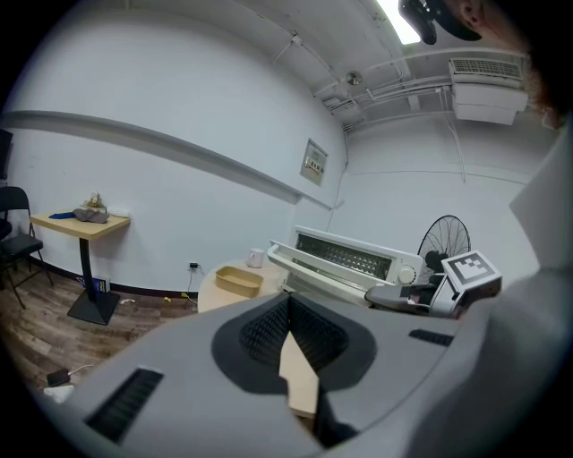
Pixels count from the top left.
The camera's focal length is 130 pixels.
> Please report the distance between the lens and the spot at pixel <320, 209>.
1.97 m
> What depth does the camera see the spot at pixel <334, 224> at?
2.03 m
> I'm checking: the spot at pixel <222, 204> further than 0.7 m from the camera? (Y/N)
Y
